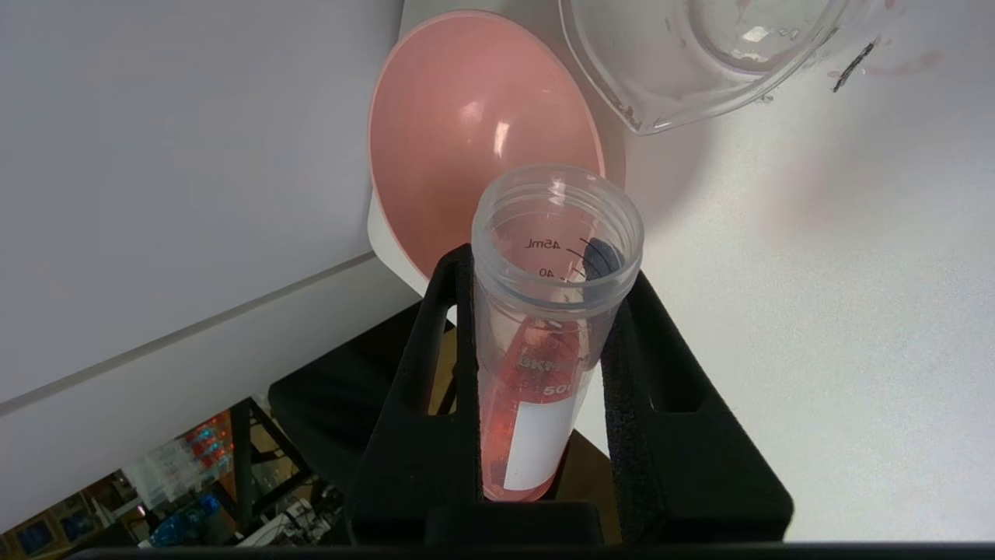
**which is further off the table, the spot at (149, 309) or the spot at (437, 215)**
The spot at (149, 309)

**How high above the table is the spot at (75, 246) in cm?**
21.2 centimetres

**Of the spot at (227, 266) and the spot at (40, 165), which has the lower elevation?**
The spot at (227, 266)

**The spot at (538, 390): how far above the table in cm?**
18.8 centimetres

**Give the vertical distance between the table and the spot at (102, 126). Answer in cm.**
18.8 centimetres

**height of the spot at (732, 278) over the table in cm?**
0.0 centimetres

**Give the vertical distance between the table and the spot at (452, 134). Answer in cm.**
3.5 centimetres

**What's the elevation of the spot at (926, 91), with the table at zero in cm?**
0.0 centimetres

